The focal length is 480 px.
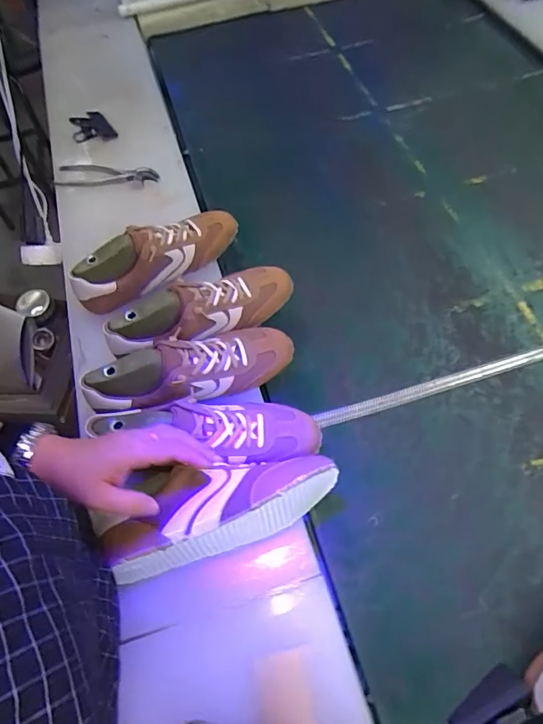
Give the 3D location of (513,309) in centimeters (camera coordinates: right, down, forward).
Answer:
(38.6, -8.3, 75.8)

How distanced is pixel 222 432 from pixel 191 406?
4.7cm

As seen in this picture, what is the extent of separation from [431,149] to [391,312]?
1.746 ft

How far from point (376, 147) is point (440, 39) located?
39.2 centimetres

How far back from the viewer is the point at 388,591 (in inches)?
22.06

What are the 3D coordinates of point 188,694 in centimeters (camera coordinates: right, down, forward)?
(-8.3, 33.3, 47.7)

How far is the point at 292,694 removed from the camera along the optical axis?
1.552ft

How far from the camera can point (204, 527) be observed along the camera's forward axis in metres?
0.48

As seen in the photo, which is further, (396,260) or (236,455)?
(396,260)

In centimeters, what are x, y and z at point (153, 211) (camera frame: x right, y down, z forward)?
(-22.2, -28.3, 89.5)

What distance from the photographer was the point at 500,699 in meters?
0.37

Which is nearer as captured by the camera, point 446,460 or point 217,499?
point 217,499

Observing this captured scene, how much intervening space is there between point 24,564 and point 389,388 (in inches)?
20.99

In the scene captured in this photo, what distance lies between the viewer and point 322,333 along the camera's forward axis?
29.17 inches

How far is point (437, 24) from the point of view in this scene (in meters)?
1.15

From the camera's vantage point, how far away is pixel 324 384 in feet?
2.29

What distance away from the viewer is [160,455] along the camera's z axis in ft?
1.43

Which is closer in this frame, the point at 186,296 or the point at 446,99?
the point at 186,296

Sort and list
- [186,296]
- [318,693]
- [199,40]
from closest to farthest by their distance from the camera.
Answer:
[318,693] < [186,296] < [199,40]

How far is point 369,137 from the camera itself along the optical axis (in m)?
1.03

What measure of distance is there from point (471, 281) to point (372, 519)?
1.399 feet

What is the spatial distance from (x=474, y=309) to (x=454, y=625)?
0.46m

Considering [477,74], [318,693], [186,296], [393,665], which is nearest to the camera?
[318,693]
